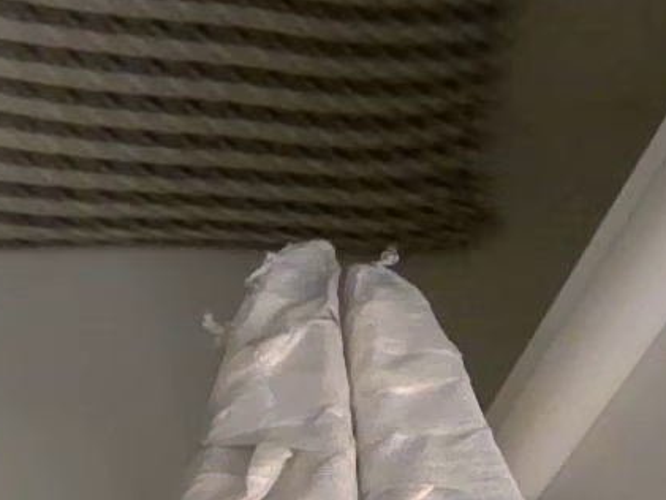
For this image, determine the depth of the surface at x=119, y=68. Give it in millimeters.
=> 596 millimeters.
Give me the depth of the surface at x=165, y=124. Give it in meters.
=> 0.620 meters.
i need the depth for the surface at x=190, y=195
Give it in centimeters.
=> 64.5 centimeters.
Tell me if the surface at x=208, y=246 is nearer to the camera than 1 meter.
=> Yes.
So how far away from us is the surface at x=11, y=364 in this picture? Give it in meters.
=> 0.543 meters.
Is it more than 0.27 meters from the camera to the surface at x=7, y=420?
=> Yes.
